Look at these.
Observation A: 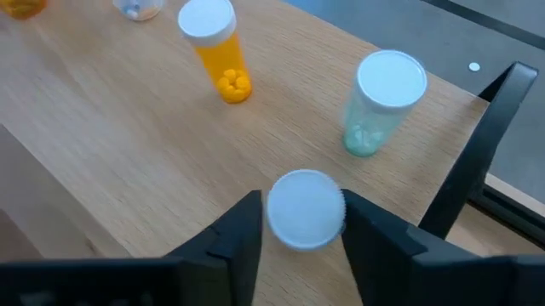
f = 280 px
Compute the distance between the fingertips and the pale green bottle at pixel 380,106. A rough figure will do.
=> Approximately 5 cm
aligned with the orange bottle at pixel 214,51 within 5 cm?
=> No
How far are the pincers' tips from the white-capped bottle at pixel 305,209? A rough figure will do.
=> Approximately 2 cm
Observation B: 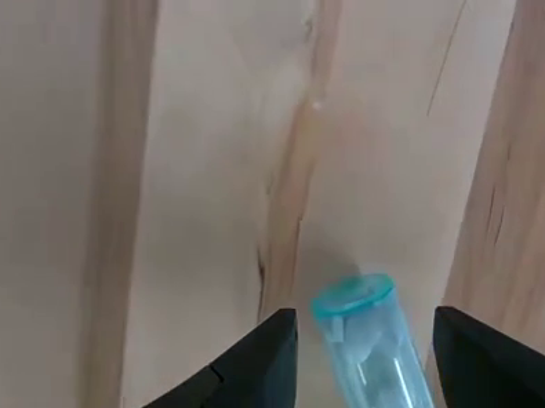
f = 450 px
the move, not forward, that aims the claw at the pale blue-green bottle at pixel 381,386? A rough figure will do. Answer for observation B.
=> 0 cm right; 2 cm down
